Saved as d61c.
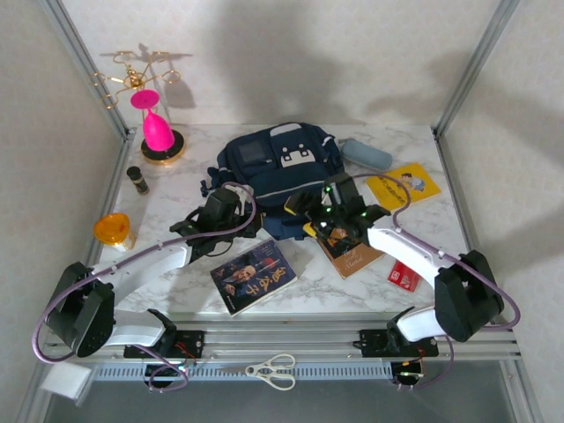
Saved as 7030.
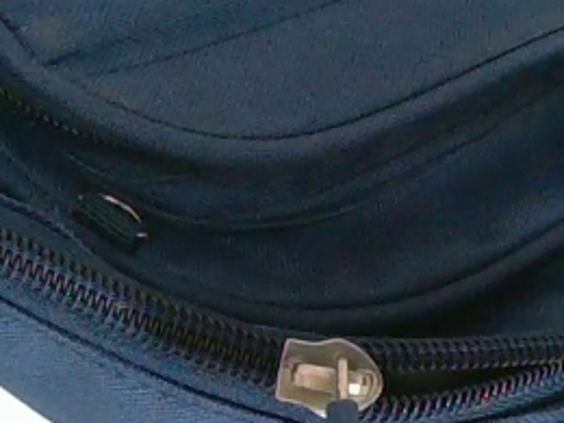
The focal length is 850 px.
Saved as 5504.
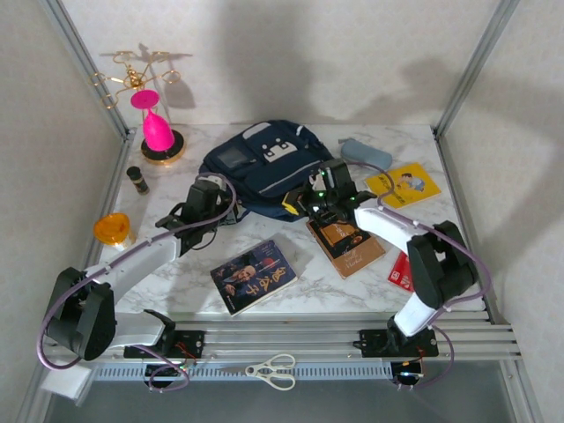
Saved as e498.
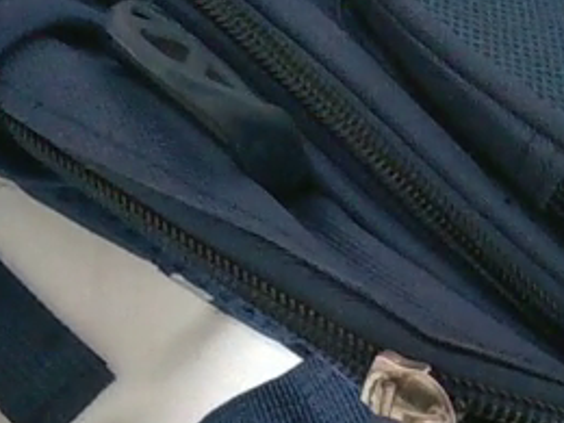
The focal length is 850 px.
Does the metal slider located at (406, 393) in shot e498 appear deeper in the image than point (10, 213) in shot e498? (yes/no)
No
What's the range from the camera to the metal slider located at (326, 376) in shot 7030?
4.3 in
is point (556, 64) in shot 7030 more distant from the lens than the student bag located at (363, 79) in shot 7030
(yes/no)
Yes
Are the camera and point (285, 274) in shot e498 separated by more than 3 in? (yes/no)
Yes
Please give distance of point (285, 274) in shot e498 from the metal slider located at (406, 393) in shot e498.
1.0 in
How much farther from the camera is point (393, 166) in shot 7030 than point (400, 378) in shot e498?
2.4 in
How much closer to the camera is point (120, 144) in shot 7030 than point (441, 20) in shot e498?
1.2 in
